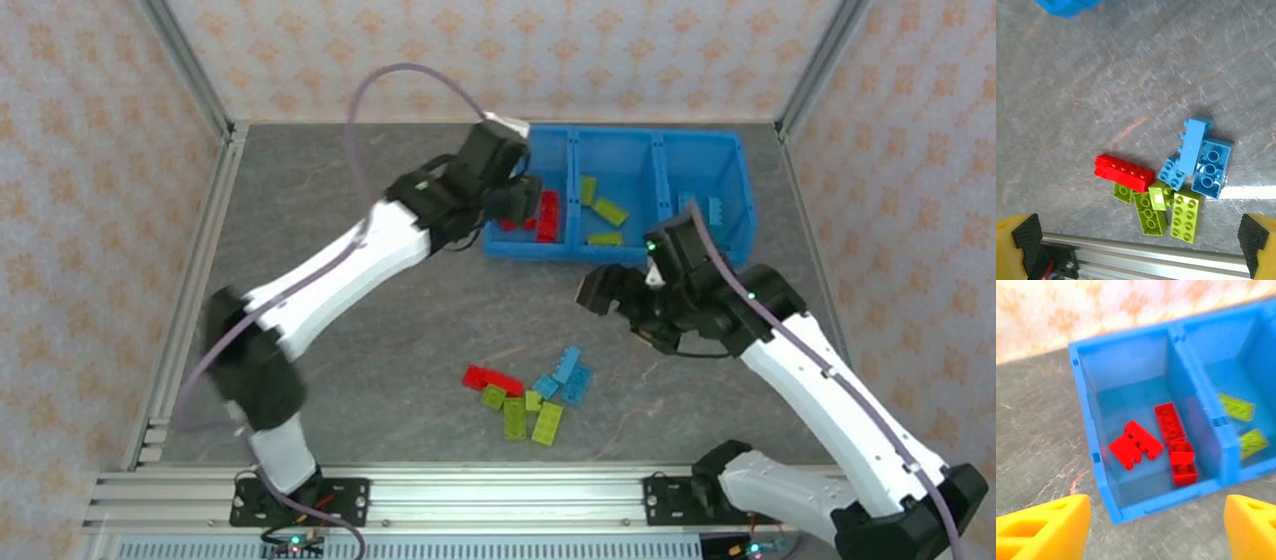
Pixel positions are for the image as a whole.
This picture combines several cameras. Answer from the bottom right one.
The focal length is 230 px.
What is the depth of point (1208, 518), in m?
0.324
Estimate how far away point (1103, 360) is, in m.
0.347
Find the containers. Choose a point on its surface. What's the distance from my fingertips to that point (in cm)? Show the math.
Where the fingertips would meet: at (1157, 505), depth ≈ 9.4 cm
Containers: at (1087, 414), depth ≈ 26.7 cm
Ahead = object depth - fingertip depth = 26.7 - 9.4 = 17.3 cm
Right of the fingertips ≈ -7.9 cm
Down from the fingertips ≈ -4.2 cm
Distance = √(ahead² + right² + down²) = √(17.3² + (-7.9)² + (-4.2)²) = 19.5 cm
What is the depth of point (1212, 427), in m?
0.267
